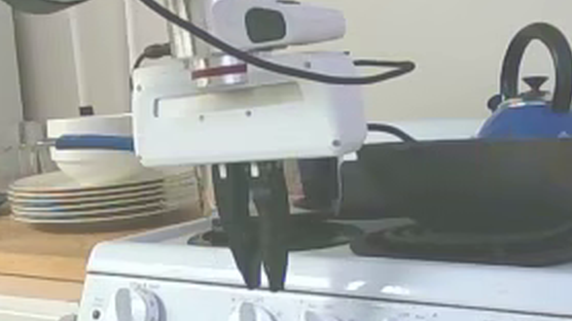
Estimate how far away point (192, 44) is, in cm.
57.0
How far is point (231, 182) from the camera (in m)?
0.616
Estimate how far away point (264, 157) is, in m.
0.596
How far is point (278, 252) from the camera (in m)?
0.621
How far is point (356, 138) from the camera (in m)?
0.563
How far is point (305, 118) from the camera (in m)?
0.561
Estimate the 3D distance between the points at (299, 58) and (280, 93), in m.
0.036
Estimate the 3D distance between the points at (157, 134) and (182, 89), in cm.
4.6
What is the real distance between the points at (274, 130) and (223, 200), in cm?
8.1
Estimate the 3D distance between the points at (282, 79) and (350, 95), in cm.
5.0
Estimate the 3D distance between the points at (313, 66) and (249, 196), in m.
0.120
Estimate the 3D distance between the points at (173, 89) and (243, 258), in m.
0.139
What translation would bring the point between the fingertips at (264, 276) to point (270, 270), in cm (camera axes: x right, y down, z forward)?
0.6, -0.6, -1.4
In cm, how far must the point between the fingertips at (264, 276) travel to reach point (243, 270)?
1.7
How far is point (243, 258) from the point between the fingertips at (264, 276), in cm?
2.2
